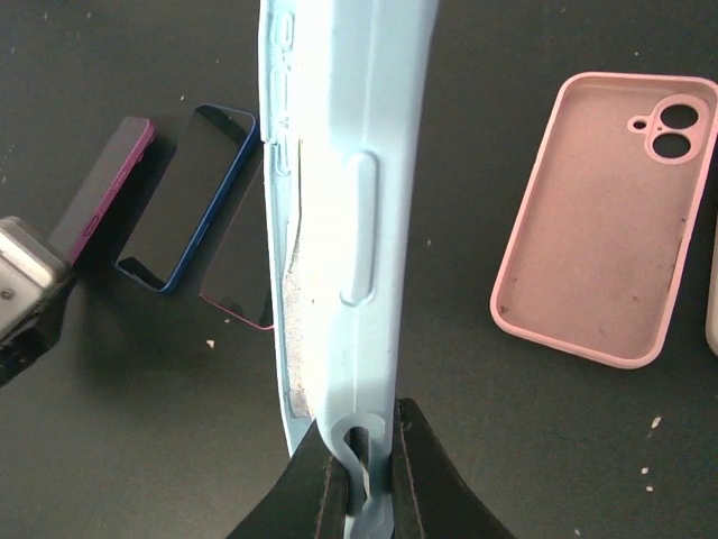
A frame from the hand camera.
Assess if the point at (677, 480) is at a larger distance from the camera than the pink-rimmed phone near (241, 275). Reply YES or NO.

NO

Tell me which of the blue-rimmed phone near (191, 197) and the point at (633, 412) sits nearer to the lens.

Of the blue-rimmed phone near (191, 197) and the point at (633, 412), the one in front from the camera's view is the point at (633, 412).

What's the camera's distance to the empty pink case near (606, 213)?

The camera is separated from the empty pink case near (606, 213) by 21.9 centimeters.

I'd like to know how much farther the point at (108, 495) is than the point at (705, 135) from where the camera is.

Relative to the point at (705, 135), the point at (108, 495) is further back by 6.3 centimeters.

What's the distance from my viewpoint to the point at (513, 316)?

The camera depth at the point at (513, 316) is 21.9 centimeters.

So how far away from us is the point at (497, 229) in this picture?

The point at (497, 229) has a depth from the camera of 24.1 centimeters.

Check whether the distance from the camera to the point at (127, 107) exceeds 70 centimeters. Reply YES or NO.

NO

